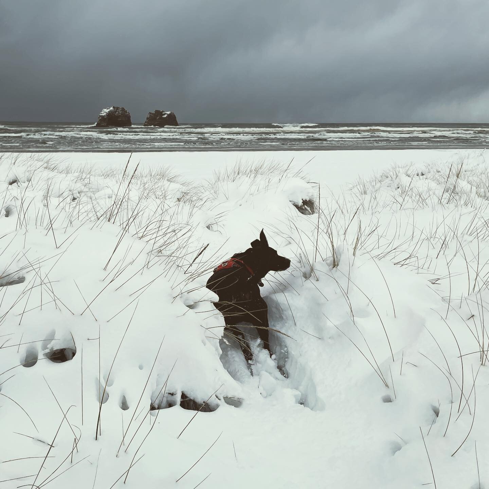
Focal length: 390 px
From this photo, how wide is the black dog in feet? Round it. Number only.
1
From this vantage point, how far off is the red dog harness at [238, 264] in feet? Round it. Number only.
7
